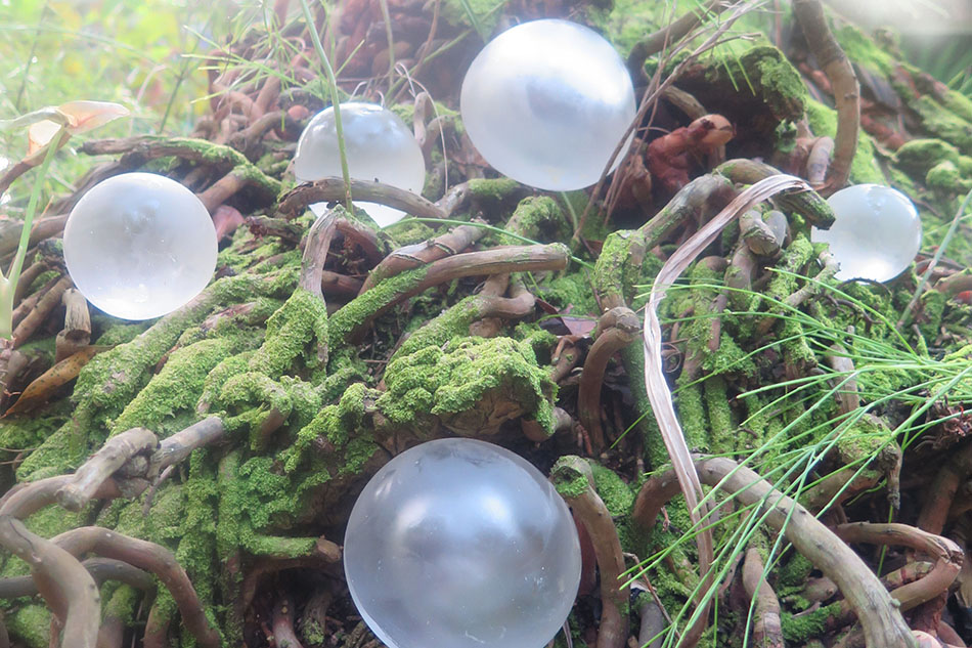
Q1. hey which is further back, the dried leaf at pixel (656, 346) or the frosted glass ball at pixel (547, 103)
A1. The frosted glass ball is more distant.

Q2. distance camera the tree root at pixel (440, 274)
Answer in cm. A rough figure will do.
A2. The depth is 26 centimetres.

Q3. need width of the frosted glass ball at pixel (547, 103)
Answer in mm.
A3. roughly 50 millimetres

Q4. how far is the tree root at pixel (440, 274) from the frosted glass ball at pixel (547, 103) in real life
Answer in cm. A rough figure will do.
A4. Around 6 centimetres.

